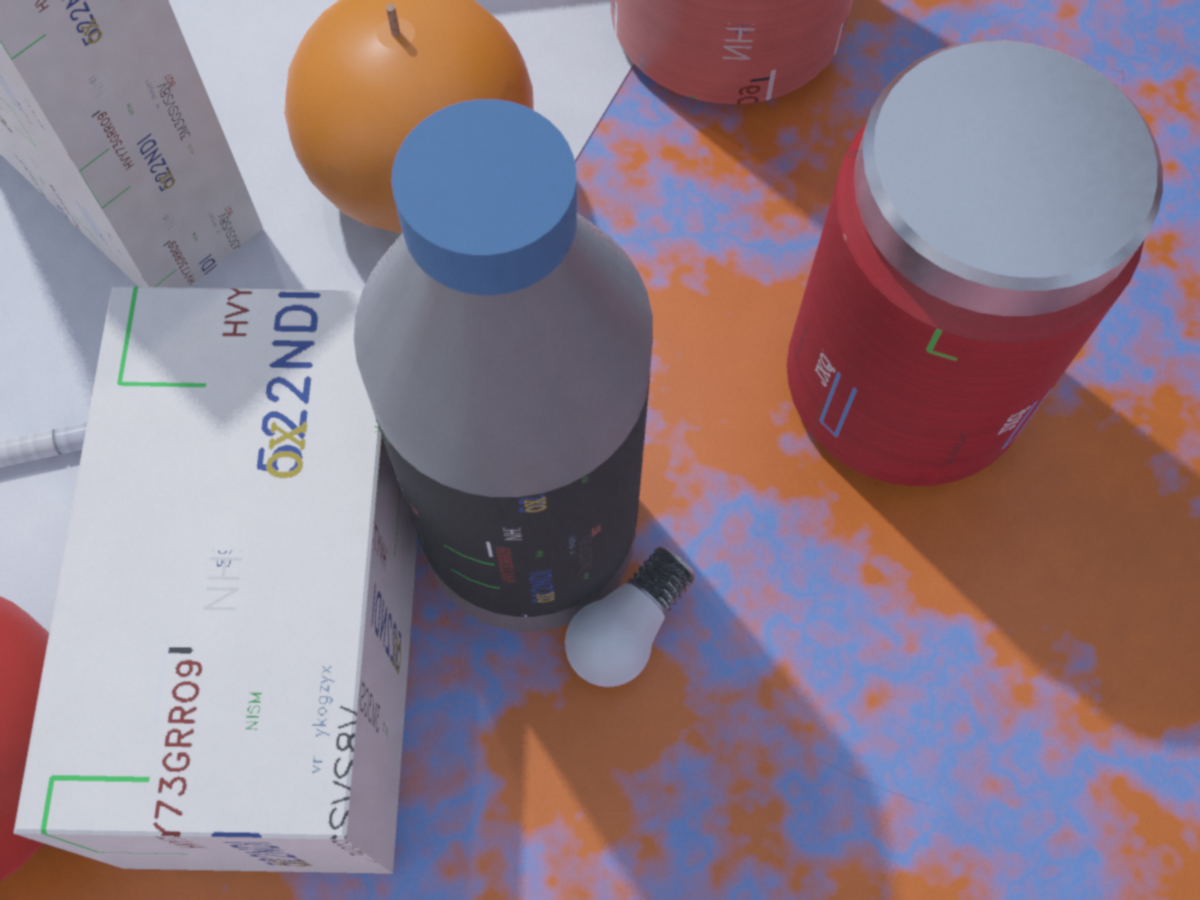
the box seen at <227, 598> distance from viewpoint:
29.6 cm.
the bulb seen at <626, 621> depth:
34.7 cm.
depth reading for the jar seen at <968, 257>:
28.3 cm.
greater camera distance (the point at <511, 113>, the point at <893, 308>):
The point at <893, 308>.
camera range to the point at <175, 290>:
32.5 cm.
Euclidean distance the box seen at <227, 598> to the point at <620, 278>:
11.3 cm.
greater camera distance (the point at <970, 613>, the point at <483, 469>):
The point at <970, 613>.
the bottle seen at <508, 368> z distance from camera:
24.2 cm.
